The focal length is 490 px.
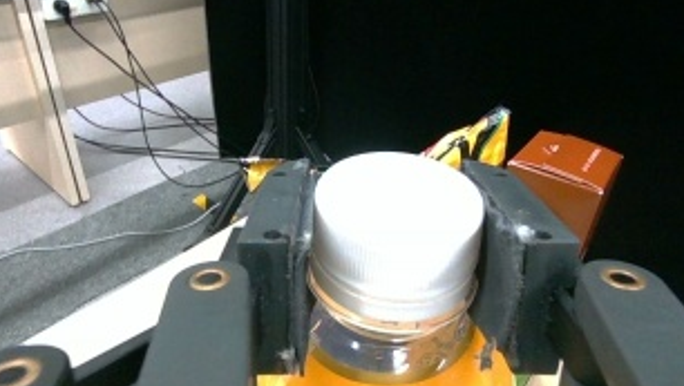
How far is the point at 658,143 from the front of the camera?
2.986ft

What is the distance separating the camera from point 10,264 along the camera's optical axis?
54.40 inches

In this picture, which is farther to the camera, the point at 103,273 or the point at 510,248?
the point at 103,273

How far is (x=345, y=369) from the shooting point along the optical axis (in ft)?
0.254

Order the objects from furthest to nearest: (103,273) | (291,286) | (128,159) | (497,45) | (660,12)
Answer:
(128,159), (103,273), (497,45), (660,12), (291,286)

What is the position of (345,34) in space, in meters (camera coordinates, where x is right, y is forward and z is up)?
(0.009, 1.261, 0.420)

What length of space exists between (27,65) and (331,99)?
2.743ft

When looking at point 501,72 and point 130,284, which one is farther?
point 501,72

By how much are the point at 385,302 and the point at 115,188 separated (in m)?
1.794

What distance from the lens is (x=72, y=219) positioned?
60.86 inches

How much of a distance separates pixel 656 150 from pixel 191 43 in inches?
55.32

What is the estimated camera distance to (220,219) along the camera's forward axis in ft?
4.796

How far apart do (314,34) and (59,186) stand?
3.227 feet

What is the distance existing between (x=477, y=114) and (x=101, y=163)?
1.392 metres

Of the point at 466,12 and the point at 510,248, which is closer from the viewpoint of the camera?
the point at 510,248

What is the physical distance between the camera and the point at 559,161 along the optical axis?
25.9 centimetres

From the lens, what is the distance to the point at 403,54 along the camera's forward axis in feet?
3.867

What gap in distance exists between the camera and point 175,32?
158.1cm

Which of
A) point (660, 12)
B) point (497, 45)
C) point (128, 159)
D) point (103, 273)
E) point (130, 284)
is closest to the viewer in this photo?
point (130, 284)

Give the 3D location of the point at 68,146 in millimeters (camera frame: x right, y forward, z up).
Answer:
(-838, 1481, 145)

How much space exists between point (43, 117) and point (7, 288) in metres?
0.486

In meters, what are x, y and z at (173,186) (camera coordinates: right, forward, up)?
(-0.593, 1.713, 0.025)

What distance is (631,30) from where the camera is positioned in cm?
85.5
